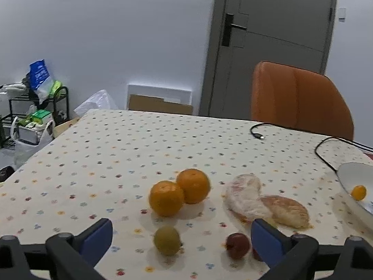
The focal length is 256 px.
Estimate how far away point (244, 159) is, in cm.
42.4
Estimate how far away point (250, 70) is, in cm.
164.4
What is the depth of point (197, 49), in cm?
160.5
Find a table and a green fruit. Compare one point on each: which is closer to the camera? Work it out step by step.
Table: at (103, 152), depth ≈ 39.1 cm
Green fruit: at (166, 240), depth ≈ 22.0 cm
Depths: 22.0 < 39.1
Answer: green fruit
